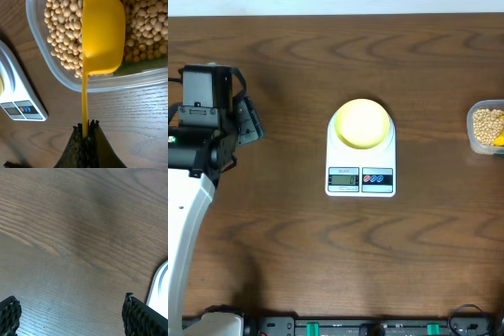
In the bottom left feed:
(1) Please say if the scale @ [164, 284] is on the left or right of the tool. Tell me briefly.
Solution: From what I can see, right.
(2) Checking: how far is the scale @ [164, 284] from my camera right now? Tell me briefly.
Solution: Roughly 28.6 cm.
